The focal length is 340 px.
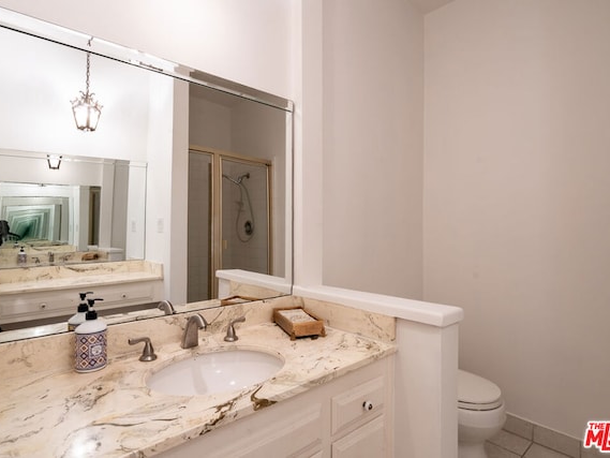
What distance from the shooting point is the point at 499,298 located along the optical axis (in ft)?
7.04

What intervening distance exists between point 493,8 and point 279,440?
2.67 metres

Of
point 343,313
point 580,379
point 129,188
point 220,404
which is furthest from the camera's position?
point 580,379

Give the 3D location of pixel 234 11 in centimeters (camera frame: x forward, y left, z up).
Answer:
(141, 30, 92)

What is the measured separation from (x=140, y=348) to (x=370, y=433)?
0.84m

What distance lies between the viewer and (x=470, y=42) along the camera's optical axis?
7.50 feet

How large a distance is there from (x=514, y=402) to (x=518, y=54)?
2099 millimetres

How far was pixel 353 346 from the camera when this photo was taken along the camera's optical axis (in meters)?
1.23

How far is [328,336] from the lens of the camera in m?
1.36

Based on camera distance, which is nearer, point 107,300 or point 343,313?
point 107,300

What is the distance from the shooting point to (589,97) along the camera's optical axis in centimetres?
185

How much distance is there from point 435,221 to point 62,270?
2.21 m

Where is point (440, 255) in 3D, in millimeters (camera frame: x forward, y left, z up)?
(2418, -950, -189)

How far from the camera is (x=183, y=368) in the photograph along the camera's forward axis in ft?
3.68

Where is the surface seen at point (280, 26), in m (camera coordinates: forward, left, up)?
(1.58, 0.12, 0.95)

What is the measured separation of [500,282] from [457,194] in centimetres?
62

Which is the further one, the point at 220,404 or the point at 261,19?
the point at 261,19

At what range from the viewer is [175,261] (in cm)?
131

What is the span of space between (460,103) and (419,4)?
2.56 ft

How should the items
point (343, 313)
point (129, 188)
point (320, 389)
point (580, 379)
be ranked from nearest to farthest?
point (320, 389)
point (129, 188)
point (343, 313)
point (580, 379)

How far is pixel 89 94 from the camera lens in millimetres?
1078

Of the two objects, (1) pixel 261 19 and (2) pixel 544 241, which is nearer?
(1) pixel 261 19

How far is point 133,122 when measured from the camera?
3.91ft
